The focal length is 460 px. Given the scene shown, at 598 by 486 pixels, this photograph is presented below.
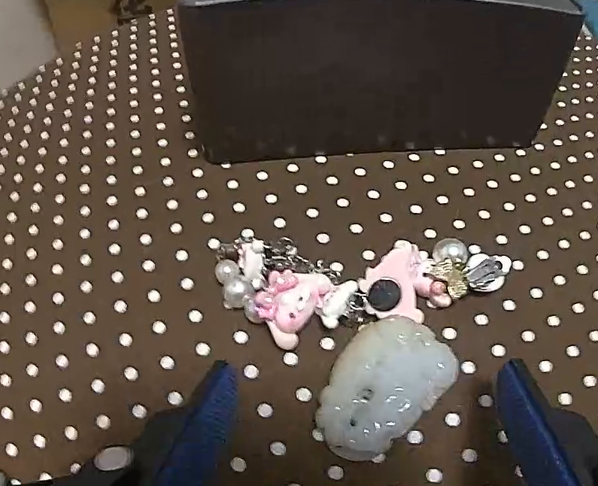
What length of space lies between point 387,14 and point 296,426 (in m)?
0.12

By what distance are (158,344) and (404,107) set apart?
0.12 meters

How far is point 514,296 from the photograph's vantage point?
0.14 meters

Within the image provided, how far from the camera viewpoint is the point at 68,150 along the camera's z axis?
0.626ft

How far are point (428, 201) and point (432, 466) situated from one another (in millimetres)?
95

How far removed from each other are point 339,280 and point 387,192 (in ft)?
0.14

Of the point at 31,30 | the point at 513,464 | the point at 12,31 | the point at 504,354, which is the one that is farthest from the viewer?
the point at 31,30

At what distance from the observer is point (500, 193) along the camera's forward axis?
16.9 centimetres

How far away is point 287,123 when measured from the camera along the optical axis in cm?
16.7

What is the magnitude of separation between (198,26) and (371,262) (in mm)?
94

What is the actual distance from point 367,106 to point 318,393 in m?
0.10

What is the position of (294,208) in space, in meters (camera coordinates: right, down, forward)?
(-0.002, -0.012, 0.167)

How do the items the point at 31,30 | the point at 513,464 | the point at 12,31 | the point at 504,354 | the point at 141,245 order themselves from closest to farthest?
the point at 513,464
the point at 504,354
the point at 141,245
the point at 12,31
the point at 31,30

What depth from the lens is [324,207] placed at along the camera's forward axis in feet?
0.55

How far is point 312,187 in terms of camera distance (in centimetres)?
17.2

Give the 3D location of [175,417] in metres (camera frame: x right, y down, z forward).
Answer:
(-0.027, 0.036, 0.091)

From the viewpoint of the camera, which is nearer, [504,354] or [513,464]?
[513,464]

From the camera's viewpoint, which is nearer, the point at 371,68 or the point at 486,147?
the point at 371,68

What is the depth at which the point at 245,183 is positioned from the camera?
17.5 cm

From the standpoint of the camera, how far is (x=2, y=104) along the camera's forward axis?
22.0cm

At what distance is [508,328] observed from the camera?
0.14 metres

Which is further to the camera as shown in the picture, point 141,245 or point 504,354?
point 141,245

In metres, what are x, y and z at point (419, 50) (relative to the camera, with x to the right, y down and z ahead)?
(0.038, -0.065, 0.143)
